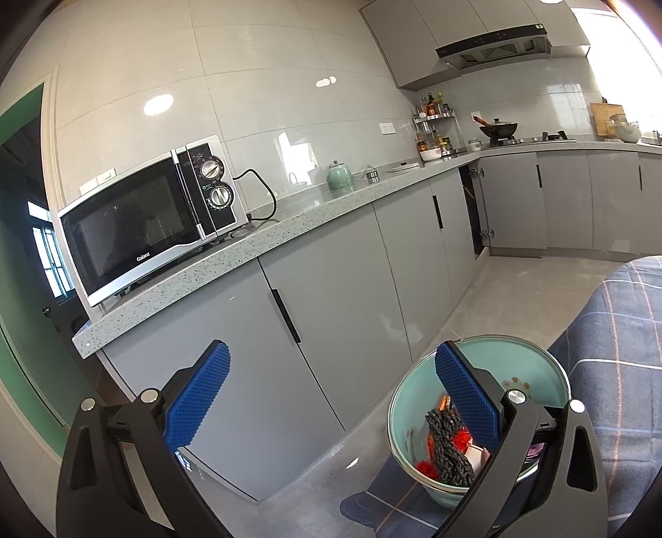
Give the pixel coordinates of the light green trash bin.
[533, 364]
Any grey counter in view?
yes
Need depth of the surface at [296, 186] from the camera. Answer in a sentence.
The distance from the camera to the surface at [296, 186] is 49.7 inches.
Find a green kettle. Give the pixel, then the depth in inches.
[341, 176], 50.7 inches
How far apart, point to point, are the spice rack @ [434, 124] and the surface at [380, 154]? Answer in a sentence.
The segment joining the spice rack @ [434, 124] and the surface at [380, 154] has a length of 34.9 inches.
